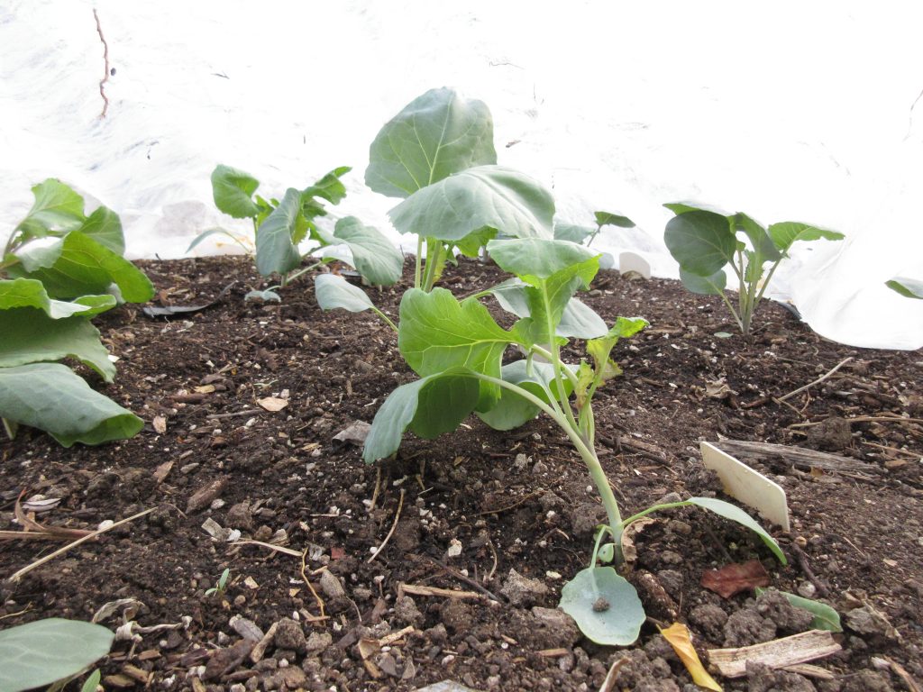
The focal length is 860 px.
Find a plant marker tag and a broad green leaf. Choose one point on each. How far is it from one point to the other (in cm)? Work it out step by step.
Plant marker tag: at (747, 485), depth ≈ 39.6 cm
Broad green leaf: at (478, 206), depth ≈ 35.4 cm
Difference in the image plane ≈ 17.5 cm
Depth difference = 39.6 - 35.4 = 4.2 cm
Total distance = √(difference in the image plane² + depth difference²) = √(17.5² + 4.2²) = 18.0 cm
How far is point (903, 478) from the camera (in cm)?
45.1
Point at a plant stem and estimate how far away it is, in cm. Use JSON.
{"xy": [580, 450], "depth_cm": 36.9}
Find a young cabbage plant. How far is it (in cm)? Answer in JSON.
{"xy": [525, 393], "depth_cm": 38.0}
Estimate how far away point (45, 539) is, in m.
0.374
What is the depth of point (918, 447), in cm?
48.3
